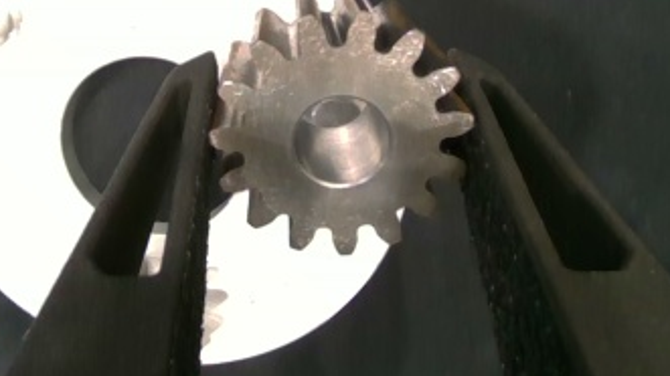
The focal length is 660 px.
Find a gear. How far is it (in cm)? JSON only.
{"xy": [320, 170], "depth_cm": 10.6}
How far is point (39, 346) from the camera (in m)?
0.069
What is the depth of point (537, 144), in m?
0.094
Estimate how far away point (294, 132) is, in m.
0.103
